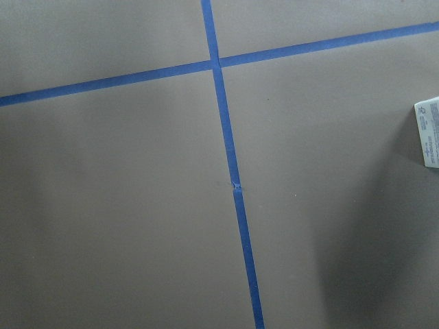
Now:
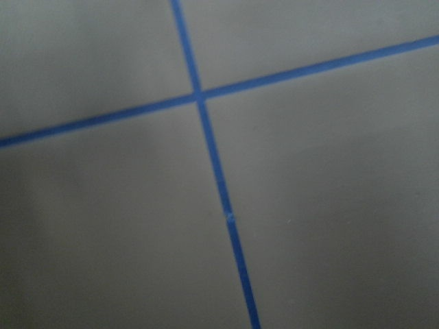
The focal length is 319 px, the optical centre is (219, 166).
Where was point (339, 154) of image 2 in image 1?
[352, 132]
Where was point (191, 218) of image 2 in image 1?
[199, 185]
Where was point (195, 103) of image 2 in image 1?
[211, 70]
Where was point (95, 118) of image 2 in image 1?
[111, 79]
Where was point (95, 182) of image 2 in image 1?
[106, 142]
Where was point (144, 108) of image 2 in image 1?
[160, 72]
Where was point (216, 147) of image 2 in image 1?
[229, 116]
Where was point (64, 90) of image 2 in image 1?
[81, 48]
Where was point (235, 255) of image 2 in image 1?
[240, 226]
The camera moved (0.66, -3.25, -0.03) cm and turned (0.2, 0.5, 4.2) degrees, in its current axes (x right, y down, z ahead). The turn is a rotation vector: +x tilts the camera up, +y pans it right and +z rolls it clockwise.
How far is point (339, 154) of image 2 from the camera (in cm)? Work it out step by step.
Same point in image 1: (352, 132)
Lens distortion: small
With the camera's turn undone = (352, 132) rotated by (-0.2, -0.5, -4.2) degrees = (346, 124)
Parallax in y = 124 - 154 = -30 px
Pixels from centre = 124 - 166 = -42 px
Depth = (focal length × move down - pixels from centre × move ahead) / parallax = (319 × (-3.25) - (-42) × (-0.03)) / (-30) = (-1036.75 - 1.26) / (-30) = -1038.01 / (-30) = 34.6 cm
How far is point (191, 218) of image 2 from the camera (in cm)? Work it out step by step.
Same point in image 1: (199, 185)
Lens distortion: small
With the camera's turn undone = (199, 185) rotated by (-0.2, -0.5, -4.2) degrees = (198, 188)
Parallax in y = 188 - 218 = -30 px
Pixels from centre = 188 - 166 = 22 px
Depth = (focal length × move down - pixels from centre × move ahead) / parallax = (319 × (-3.25) - 22 × (-0.03)) / (-30) = (-1036.75 - (-0.66)) / (-30) = -1036.09 / (-30) = 34.5 cm
